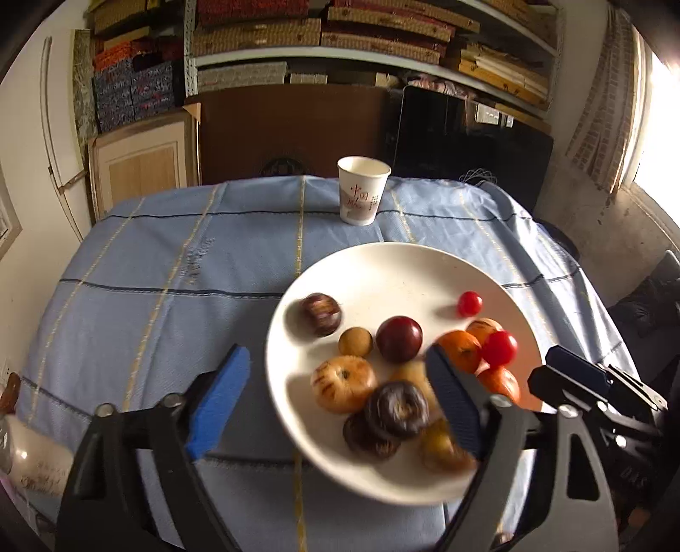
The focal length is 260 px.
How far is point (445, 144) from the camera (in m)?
0.997
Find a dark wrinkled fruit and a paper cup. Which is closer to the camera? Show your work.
Dark wrinkled fruit: pixel (321, 313), depth ~ 21.5 cm
Paper cup: pixel (364, 196), depth ~ 33.5 cm
Compare the depths: 21.5 < 33.5
Answer: dark wrinkled fruit
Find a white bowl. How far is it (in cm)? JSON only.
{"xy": [383, 263], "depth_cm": 28.3}
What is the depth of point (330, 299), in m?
0.226
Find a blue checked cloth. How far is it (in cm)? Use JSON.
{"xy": [170, 263], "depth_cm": 28.5}
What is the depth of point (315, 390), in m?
0.168
